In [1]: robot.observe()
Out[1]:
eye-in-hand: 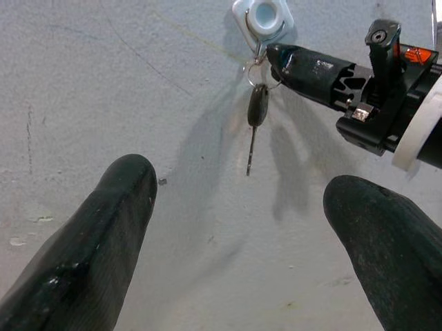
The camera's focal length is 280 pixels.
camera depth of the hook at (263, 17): 9 inches
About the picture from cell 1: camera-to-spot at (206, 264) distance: 12 inches
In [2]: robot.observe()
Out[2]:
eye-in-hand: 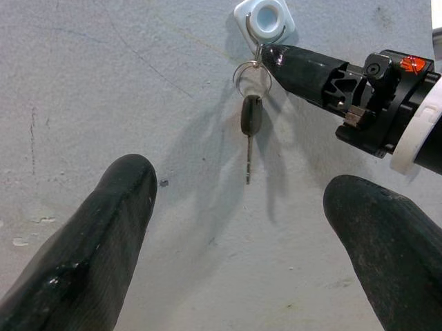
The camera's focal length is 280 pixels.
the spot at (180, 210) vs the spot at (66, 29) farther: The spot at (180, 210)
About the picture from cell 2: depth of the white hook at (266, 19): 9 inches
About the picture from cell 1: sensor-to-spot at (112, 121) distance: 9 inches
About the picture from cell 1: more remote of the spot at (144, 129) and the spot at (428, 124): The spot at (144, 129)
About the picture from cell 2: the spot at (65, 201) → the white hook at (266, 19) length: 9 inches
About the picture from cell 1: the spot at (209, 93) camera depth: 10 inches
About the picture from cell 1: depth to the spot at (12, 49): 8 inches
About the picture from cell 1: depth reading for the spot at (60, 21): 8 inches
